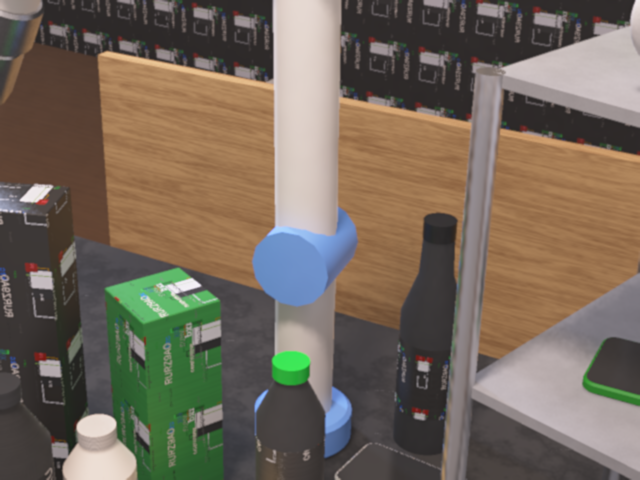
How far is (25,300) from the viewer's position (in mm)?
861

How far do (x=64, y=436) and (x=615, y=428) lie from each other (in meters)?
0.46

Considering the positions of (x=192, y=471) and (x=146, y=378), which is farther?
(x=192, y=471)

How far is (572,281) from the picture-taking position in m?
1.28

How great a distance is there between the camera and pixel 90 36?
4910mm

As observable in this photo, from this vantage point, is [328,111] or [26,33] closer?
[328,111]

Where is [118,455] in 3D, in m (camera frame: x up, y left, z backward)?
(-0.168, 0.157, -0.862)

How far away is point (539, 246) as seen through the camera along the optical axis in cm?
128.5

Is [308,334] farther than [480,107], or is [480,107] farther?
[308,334]

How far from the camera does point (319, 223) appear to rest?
942mm

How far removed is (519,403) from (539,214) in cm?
57.6

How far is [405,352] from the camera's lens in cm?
100.7

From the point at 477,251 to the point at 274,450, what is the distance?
28.0 cm

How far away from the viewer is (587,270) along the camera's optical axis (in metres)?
1.27

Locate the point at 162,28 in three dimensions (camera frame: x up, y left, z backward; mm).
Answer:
(893, 665, -4659)

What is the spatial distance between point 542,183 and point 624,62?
58.5 centimetres

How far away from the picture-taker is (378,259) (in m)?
1.40
